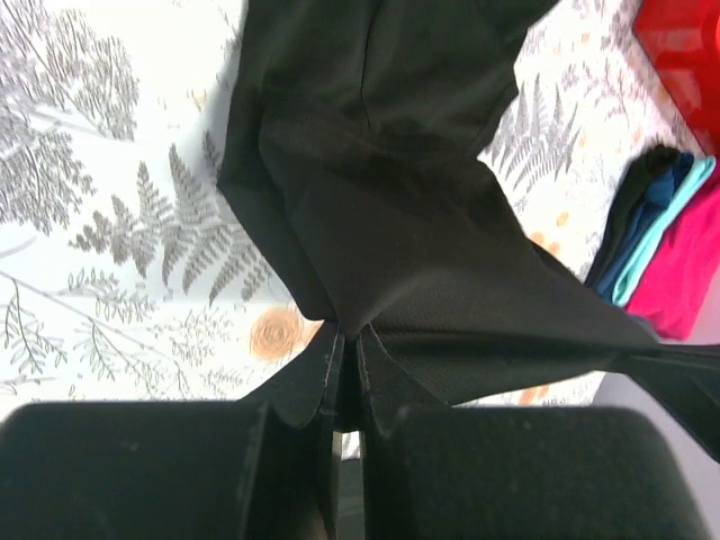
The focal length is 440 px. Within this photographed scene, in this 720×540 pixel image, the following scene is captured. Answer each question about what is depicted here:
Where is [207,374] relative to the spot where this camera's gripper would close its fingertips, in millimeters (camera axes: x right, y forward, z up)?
(-92, 137, -47)

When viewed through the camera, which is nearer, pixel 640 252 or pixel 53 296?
pixel 53 296

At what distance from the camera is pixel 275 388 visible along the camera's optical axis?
8.5 cm

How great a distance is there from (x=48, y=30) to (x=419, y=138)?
0.680 feet

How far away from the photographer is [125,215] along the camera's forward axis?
225mm

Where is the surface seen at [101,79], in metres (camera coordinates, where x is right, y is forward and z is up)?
(-0.114, 0.200, 0.089)

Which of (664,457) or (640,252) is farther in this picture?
(640,252)

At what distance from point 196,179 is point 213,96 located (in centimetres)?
4.4

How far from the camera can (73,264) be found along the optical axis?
8.64 inches

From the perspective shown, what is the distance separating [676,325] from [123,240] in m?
0.729

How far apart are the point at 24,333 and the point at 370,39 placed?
0.811 feet

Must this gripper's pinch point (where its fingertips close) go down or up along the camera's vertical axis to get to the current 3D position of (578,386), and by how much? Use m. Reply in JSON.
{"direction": "down", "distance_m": 0.155}

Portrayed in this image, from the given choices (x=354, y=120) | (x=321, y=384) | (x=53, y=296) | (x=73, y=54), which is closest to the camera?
(x=321, y=384)

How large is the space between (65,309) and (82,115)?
3.83 inches

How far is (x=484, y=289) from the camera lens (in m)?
0.193

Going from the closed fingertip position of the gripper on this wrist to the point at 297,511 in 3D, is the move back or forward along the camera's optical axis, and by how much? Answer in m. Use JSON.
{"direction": "back", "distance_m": 0.096}

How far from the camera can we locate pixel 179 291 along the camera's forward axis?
10.08 inches

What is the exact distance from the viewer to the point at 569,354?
224mm

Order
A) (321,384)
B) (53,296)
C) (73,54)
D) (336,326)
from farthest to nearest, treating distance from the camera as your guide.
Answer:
(53,296)
(73,54)
(336,326)
(321,384)

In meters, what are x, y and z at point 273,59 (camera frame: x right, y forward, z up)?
(-0.041, 0.234, 0.115)

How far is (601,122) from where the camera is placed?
449 mm

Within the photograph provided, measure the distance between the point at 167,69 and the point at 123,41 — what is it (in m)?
0.021

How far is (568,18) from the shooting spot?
36.6 cm

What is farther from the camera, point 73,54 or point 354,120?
point 354,120

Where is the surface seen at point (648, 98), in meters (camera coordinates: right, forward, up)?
(0.334, 0.489, 0.197)

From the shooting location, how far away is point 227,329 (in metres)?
0.283

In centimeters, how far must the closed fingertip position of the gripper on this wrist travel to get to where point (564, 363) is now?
13.5
